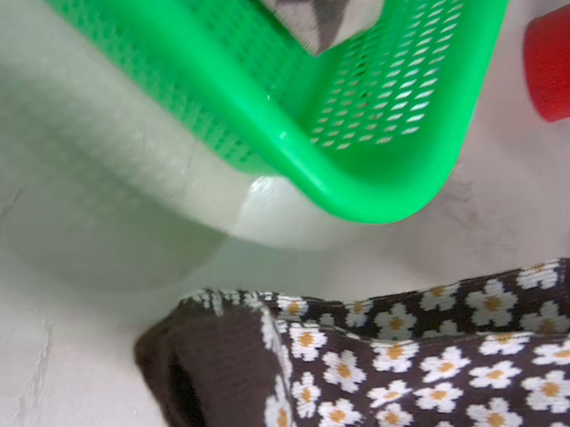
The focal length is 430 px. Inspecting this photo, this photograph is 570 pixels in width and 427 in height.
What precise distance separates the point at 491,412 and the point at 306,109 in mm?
190

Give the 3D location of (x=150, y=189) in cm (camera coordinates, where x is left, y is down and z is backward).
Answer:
(7.0, -1.1, -21.7)

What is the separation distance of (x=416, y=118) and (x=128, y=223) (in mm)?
152

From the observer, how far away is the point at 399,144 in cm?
22.2

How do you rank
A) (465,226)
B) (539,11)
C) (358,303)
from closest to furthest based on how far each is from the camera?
(358,303) → (465,226) → (539,11)

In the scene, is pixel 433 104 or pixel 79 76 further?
pixel 433 104

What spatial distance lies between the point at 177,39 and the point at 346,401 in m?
0.16

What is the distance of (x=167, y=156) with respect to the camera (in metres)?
0.23

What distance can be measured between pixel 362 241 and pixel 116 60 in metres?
0.19

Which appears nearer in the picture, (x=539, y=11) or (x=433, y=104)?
(x=433, y=104)

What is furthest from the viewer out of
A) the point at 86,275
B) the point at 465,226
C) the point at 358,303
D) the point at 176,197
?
the point at 465,226

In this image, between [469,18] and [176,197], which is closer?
[176,197]

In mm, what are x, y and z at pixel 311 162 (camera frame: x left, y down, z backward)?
(-8, -16, -154)

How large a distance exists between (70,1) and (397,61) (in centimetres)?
17.4

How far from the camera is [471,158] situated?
1.354 feet

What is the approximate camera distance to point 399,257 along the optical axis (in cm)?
33.5

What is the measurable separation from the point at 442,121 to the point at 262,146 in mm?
112

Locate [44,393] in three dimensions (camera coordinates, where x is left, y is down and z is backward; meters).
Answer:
(0.108, 0.075, -0.173)

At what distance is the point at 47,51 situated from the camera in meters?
0.20

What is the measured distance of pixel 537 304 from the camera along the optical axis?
22.0cm

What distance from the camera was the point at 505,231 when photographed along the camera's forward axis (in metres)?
0.44

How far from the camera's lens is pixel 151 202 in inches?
8.52

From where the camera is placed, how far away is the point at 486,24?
0.25 meters
